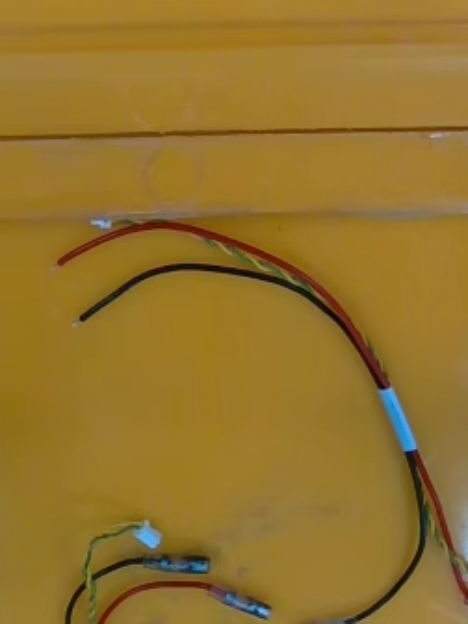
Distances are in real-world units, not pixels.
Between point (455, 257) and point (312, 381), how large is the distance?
55mm

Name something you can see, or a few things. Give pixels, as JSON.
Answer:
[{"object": "longer cable", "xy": [398, 418]}]

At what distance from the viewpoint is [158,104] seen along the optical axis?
0.134m

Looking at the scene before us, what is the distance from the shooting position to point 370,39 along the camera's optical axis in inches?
7.56

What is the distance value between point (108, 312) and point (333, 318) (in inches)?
2.59

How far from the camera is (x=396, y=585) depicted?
254mm

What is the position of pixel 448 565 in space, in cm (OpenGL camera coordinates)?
(7.2, -8.5, -25.3)

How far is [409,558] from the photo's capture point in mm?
251

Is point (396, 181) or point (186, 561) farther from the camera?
point (186, 561)

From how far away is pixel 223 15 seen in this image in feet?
0.616

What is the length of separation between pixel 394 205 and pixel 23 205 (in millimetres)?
71

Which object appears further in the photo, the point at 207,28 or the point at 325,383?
the point at 325,383

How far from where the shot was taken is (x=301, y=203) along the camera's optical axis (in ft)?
0.464

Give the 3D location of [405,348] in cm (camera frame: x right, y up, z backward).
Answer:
(5.1, -1.1, -22.4)

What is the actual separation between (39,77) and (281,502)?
0.523 ft

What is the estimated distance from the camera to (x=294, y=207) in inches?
5.58

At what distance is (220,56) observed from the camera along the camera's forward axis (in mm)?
134
